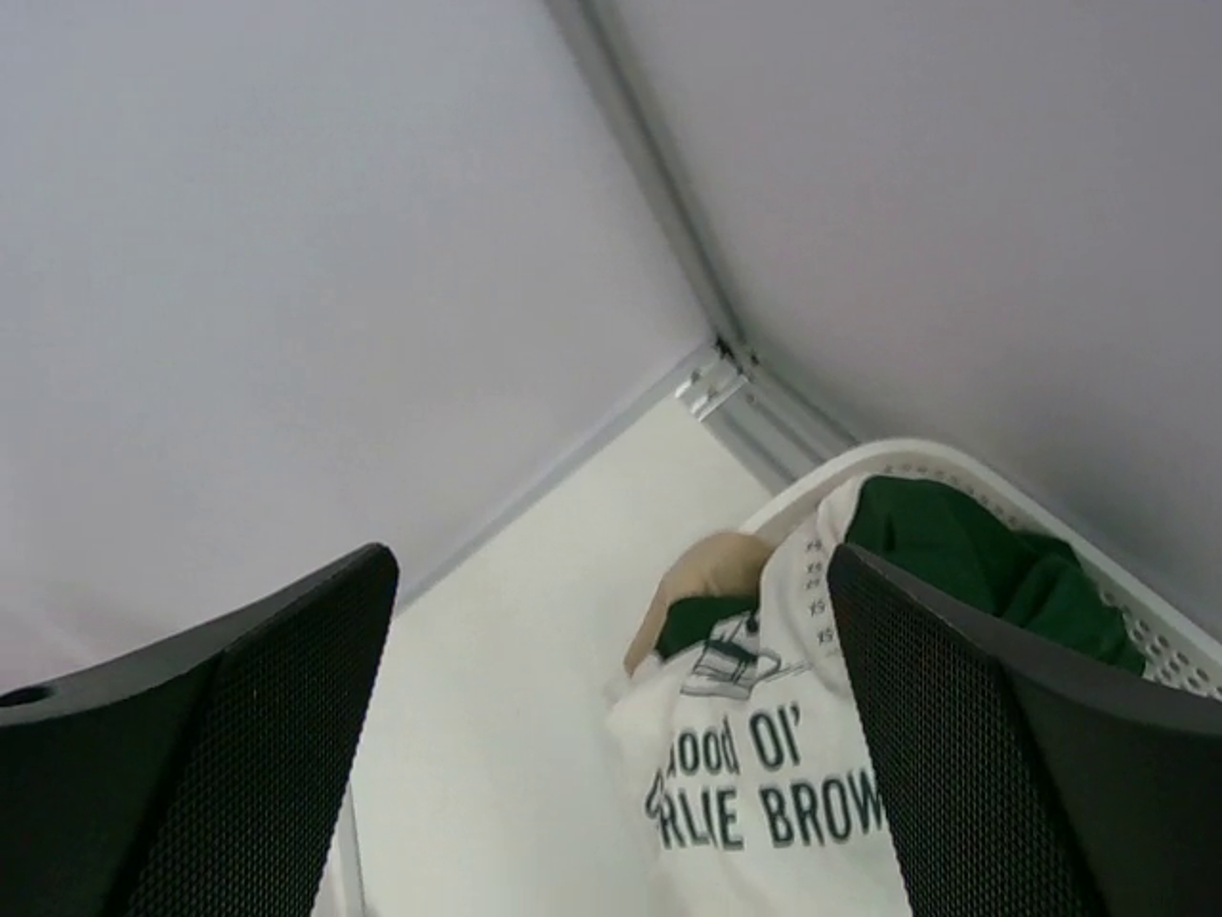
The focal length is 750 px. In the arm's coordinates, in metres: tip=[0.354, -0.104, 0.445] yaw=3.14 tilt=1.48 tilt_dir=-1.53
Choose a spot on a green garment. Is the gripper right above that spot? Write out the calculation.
Green garment: at (955, 554)
Going straight down, the gripper lands at: (894, 823)
Gap right in the image ≈ 0.072 m
Gap up in the image ≈ 0.101 m
Image right, in the arm's axes = (cos(yaw), sin(yaw)) = (cos(3.14), sin(3.14)) = (-1.000, 0.002)
Image up, in the arm's axes = (-sin(yaw), cos(yaw)) = (-0.002, -1.000)
Move = gap right × image right + gap up × image up = 0.072 × (-1.000, 0.002) + 0.101 × (-0.002, -1.000) = (-0.072, -0.101) m
Goal = tip + move = (0.354, -0.104) + (-0.072, -0.101) = (0.282, -0.205) m
Length of the move = √((-0.072)² + (-0.101)²) = 0.124 m
Lined up (within 0.02 m)? 0.124 ≥ 0.02, so no
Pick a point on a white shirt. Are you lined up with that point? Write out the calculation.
White shirt: at (764, 803)
Going straight down, the gripper lands at: (894, 823)
Gap right in the image ≈ -0.051 m
Gap up in the image ≈ -0.002 m
Image right, in the arm's axes = (cos(yaw), sin(yaw)) = (cos(3.14), sin(3.14)) = (-1.000, 0.002)
Image up, in the arm's axes = (-sin(yaw), cos(yaw)) = (-0.002, -1.000)
Move = gap right × image right + gap up × image up = -0.051 × (-1.000, 0.002) + (-0.002) × (-0.002, -1.000) = (0.051, 0.002) m
Goal = tip + move = (0.354, -0.104) + (0.051, 0.002) = (0.405, -0.102) m
Length of the move = √(0.051² + 0.002²) = 0.051 m
Lined up (within 0.02 m)? 0.051 ≥ 0.02, so no
